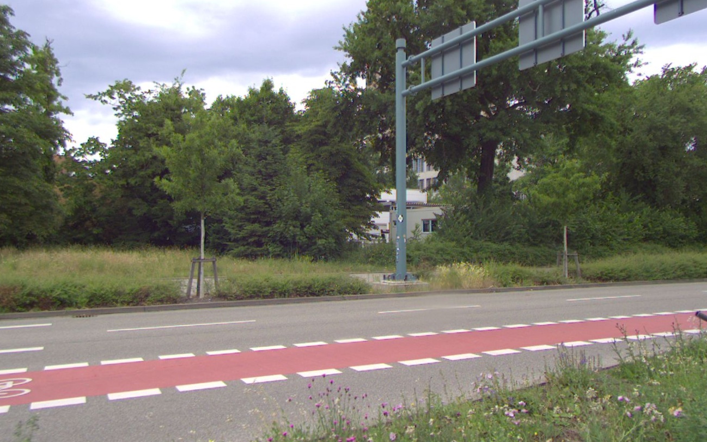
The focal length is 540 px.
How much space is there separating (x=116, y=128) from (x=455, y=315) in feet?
77.5

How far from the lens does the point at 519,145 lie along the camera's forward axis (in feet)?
91.5

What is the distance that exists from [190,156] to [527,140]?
1882 centimetres

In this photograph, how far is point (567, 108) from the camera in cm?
3016

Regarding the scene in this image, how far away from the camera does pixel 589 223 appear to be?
3107cm

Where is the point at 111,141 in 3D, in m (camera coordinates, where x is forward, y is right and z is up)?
(29.58, -13.88, 4.39)

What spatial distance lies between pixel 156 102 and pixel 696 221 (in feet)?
115

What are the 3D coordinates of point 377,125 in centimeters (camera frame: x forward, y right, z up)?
(3311, 135, 559)

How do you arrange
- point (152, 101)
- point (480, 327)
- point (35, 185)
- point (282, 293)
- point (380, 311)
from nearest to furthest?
point (480, 327), point (380, 311), point (282, 293), point (35, 185), point (152, 101)

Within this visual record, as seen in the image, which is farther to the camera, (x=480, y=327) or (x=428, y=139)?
(x=428, y=139)

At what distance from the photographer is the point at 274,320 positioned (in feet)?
34.2

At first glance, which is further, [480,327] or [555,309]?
[555,309]

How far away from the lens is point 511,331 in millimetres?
8995

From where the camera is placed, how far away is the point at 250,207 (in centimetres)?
2634

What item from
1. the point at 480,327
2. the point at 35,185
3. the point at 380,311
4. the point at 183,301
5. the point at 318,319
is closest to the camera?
the point at 480,327

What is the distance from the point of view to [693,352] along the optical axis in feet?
20.9

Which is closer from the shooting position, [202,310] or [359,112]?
[202,310]

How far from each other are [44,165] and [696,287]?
28976 millimetres

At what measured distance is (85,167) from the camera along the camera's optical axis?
27992 millimetres

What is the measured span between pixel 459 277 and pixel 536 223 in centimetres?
1285

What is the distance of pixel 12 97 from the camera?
68.6ft

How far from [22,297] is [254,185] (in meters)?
15.3

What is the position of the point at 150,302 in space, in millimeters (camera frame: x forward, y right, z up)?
(12939, -5076, -1965)
